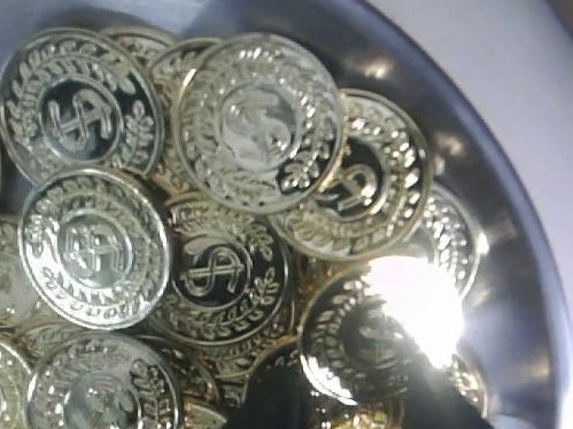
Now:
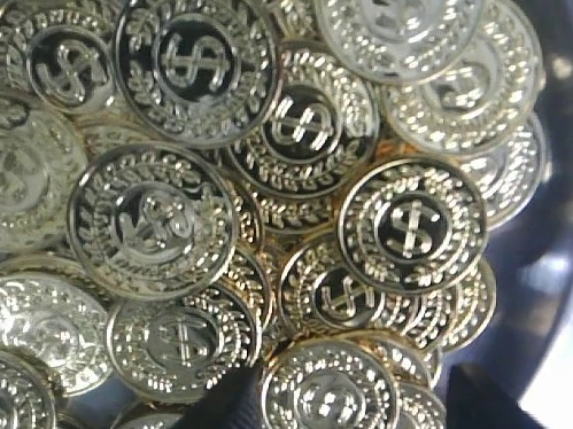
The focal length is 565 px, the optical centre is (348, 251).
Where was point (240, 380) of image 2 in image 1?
on the gripper
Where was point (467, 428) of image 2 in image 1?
on the gripper
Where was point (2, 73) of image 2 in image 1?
out of view
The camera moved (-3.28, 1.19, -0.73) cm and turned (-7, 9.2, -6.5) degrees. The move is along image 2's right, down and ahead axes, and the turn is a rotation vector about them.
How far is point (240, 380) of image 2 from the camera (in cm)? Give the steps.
Match in image 1: it moves with the camera, so can't triangulate
Depth by eye ≈ 10.5 cm
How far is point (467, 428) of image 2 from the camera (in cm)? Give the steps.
Match in image 1: it moves with the camera, so can't triangulate
Depth by eye ≈ 9.9 cm
